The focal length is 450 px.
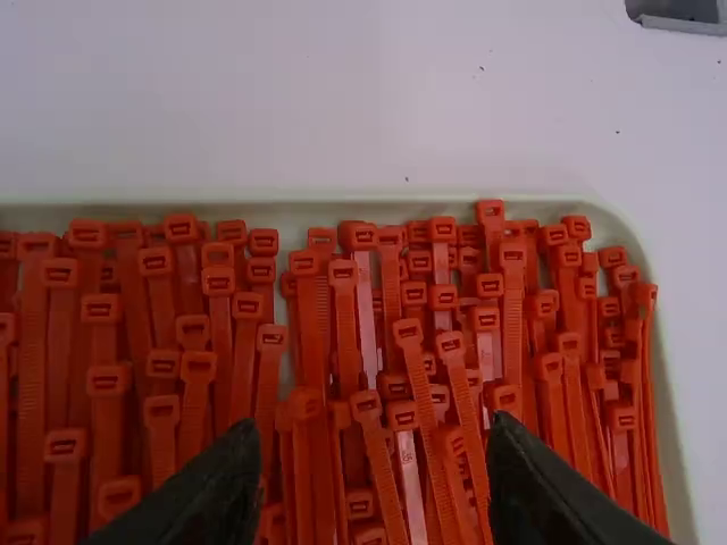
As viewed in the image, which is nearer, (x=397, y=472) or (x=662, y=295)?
(x=397, y=472)

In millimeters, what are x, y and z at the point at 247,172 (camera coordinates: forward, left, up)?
(151, 43, 36)

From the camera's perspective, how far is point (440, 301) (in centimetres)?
14.9

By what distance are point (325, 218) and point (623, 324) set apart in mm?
122

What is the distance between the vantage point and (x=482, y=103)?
0.184m

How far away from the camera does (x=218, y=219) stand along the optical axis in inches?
5.55

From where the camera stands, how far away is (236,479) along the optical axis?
0.253 ft

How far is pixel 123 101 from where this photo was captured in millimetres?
144

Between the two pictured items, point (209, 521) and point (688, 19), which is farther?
point (688, 19)

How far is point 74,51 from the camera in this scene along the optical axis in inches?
5.61

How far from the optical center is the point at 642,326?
0.169 m

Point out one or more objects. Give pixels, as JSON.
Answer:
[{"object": "red cable ties", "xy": [341, 329]}]

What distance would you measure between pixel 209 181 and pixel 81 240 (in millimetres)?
42

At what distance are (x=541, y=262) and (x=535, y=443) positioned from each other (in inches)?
4.16

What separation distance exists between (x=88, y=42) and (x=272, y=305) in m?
0.106

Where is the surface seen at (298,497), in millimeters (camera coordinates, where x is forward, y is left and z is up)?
(127, 22, -64)

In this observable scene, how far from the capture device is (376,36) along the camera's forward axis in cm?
17.5
